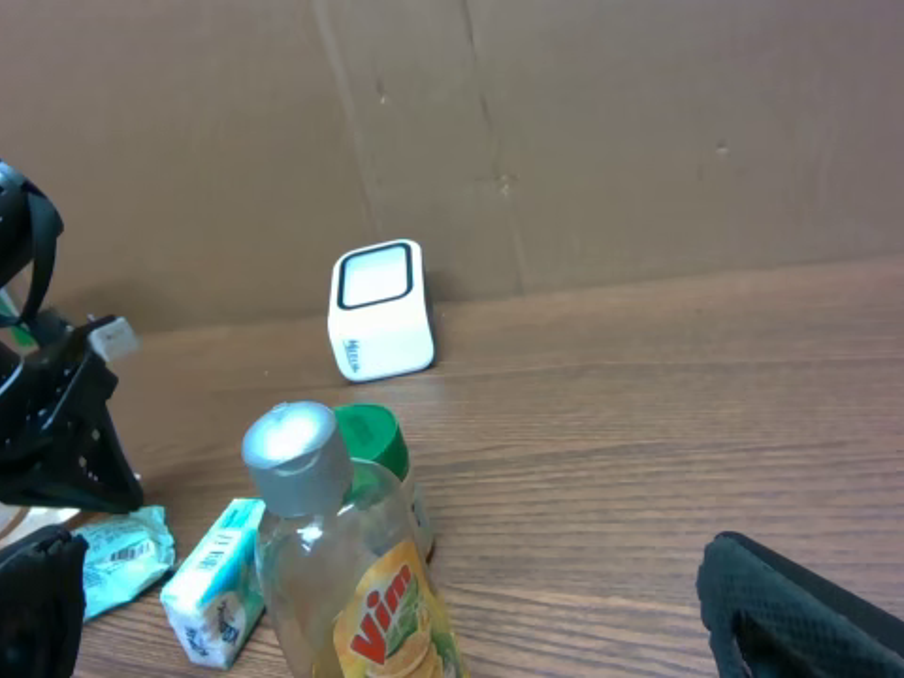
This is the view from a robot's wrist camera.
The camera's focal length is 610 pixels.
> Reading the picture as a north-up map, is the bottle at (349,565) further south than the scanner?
yes
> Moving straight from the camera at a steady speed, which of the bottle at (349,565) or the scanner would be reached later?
the scanner
